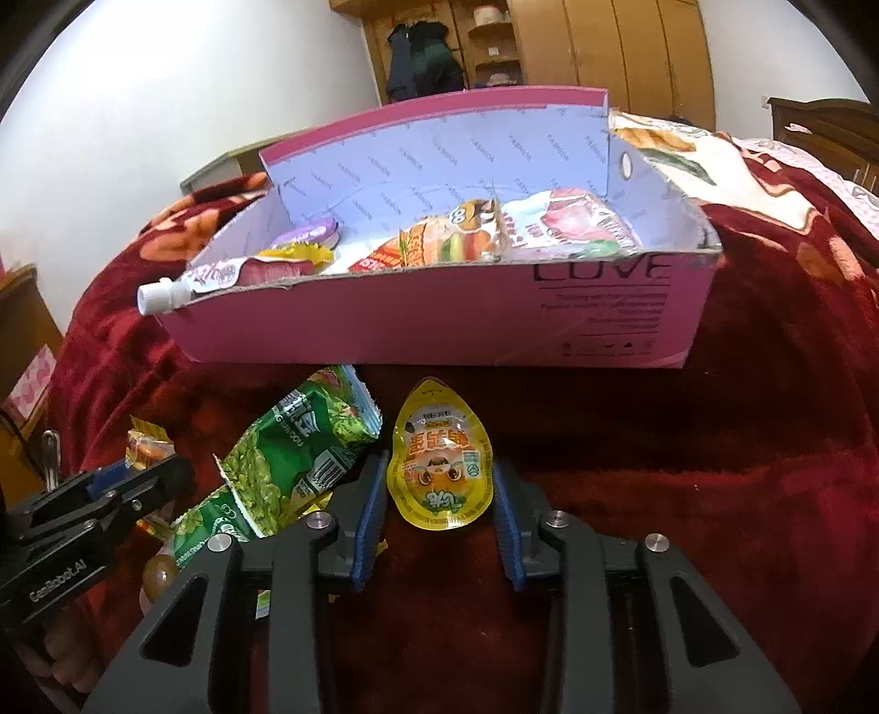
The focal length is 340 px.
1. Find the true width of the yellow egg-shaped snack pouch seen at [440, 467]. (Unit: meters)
It measures about 0.033 m.
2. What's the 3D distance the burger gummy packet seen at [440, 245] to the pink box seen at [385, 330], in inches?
approx 1.5 in
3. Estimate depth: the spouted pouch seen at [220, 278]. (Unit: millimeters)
Maybe 134 mm.
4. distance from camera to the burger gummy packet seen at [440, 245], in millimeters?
I'd estimate 118 mm.
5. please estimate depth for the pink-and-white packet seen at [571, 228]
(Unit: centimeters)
Roughly 12.1 cm.
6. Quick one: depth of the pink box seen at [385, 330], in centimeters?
It's roughly 11.9 cm from the lens.
